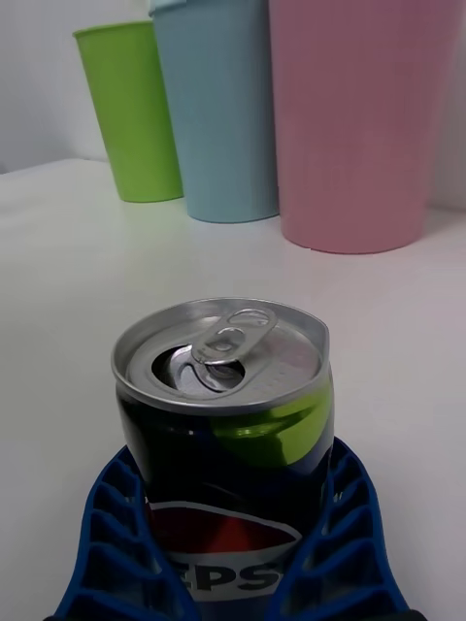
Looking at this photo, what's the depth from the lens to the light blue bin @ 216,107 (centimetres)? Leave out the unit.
39.9
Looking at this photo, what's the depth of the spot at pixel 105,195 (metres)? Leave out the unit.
0.645
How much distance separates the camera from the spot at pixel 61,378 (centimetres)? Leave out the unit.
25.2
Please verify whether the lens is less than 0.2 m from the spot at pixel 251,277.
No.
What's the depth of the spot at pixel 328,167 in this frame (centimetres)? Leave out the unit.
33.2
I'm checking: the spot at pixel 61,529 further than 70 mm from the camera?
Yes.
